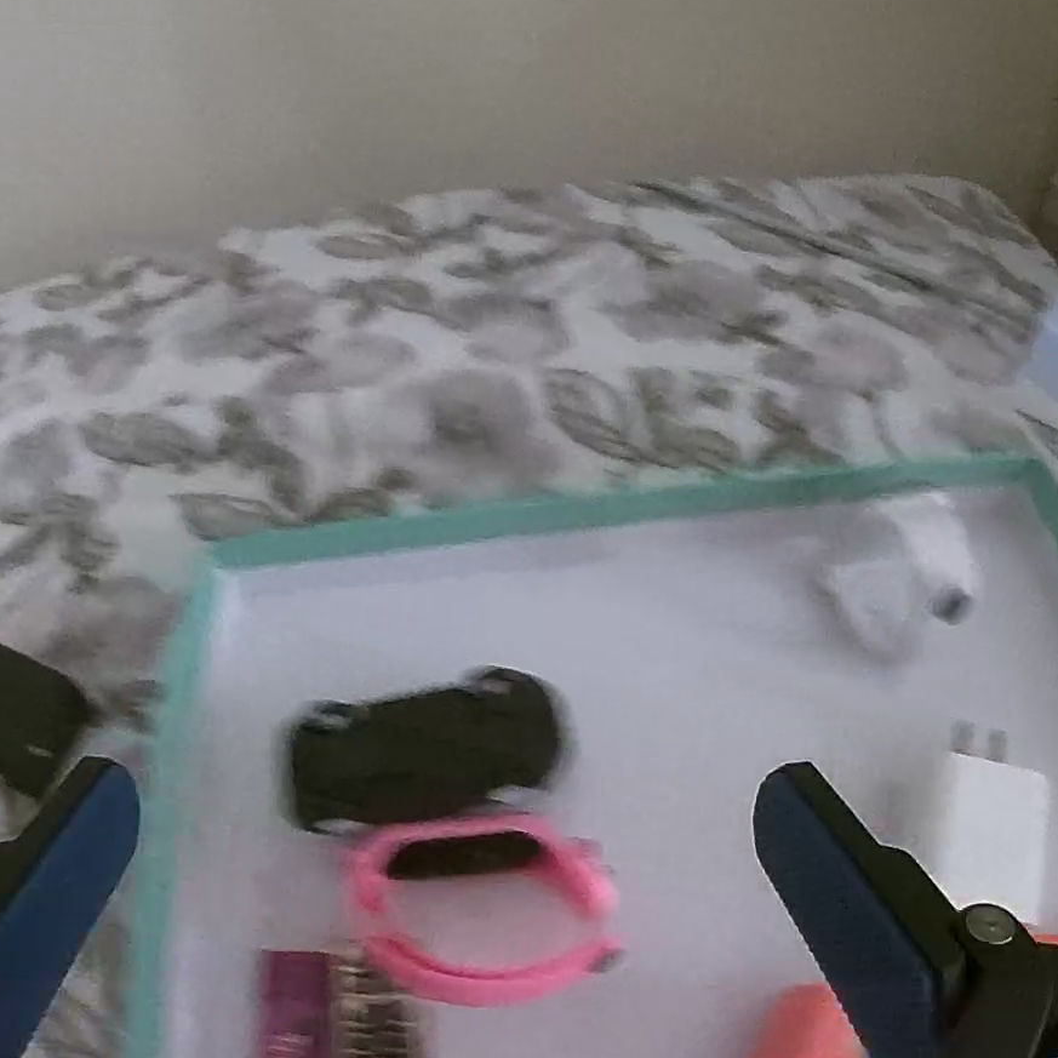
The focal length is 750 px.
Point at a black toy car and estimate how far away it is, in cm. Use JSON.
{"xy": [428, 759], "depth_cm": 18.1}
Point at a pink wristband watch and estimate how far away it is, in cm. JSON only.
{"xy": [489, 916], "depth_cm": 17.7}
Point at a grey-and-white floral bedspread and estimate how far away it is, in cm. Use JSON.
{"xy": [428, 371], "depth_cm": 30.4}
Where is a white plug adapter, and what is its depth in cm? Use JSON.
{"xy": [991, 813], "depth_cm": 13.8}
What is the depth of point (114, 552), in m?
0.278
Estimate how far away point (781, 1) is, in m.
0.318
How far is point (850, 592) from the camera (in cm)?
20.2
